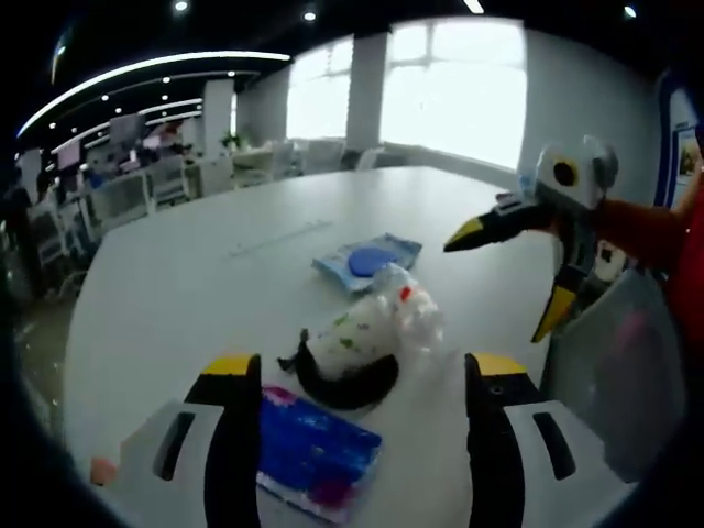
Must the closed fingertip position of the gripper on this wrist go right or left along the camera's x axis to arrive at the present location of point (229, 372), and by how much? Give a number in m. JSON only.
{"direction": "left", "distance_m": 0.055}

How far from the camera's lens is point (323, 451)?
143 millimetres

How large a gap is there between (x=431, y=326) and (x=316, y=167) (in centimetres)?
256.5

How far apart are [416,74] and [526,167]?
165.5 cm

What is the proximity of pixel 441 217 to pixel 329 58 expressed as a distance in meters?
3.811

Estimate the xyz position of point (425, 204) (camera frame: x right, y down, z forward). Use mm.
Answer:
(248, -212, 870)

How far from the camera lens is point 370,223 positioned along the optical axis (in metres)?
0.639

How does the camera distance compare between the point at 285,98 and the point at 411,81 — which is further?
the point at 285,98

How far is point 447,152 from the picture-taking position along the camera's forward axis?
7.405 ft

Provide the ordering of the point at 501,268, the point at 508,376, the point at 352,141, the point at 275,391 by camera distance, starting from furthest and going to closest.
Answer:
the point at 352,141, the point at 501,268, the point at 275,391, the point at 508,376

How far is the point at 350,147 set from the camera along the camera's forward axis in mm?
2737

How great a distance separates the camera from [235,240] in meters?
0.502

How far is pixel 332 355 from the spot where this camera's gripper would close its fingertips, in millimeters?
94

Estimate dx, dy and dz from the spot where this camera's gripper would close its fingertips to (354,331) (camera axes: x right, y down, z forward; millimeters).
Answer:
(-4, 19, 90)

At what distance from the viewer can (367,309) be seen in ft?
0.740

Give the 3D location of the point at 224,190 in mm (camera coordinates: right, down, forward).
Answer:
(-1798, -891, 2611)

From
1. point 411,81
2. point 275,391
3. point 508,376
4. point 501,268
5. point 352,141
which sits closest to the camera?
point 508,376

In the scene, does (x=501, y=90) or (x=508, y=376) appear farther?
(x=501, y=90)

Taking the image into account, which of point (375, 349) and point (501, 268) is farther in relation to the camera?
point (501, 268)

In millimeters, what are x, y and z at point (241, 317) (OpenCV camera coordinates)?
(-174, 85, 299)

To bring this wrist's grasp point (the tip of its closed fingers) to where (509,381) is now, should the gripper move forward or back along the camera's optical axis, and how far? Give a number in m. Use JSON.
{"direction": "back", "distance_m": 0.052}

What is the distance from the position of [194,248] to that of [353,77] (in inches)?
133.20

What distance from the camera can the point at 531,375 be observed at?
22.6 centimetres

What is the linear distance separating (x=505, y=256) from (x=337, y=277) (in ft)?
1.455

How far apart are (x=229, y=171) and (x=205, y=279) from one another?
113.44 inches

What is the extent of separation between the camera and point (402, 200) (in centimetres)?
87.1

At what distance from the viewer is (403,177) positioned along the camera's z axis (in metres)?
1.346
